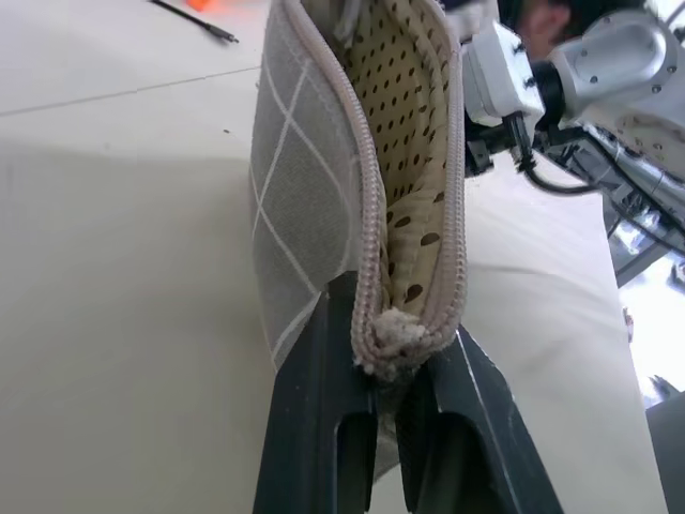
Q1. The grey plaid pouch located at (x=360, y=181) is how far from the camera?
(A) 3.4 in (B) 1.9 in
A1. A

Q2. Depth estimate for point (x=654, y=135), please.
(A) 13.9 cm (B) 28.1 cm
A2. B

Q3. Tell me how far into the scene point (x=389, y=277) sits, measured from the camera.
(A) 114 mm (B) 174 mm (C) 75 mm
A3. C

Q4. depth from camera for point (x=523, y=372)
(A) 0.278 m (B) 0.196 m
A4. A

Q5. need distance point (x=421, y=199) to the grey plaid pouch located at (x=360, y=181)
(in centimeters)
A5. 1.3 cm

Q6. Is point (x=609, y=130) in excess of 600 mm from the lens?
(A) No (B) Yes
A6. A

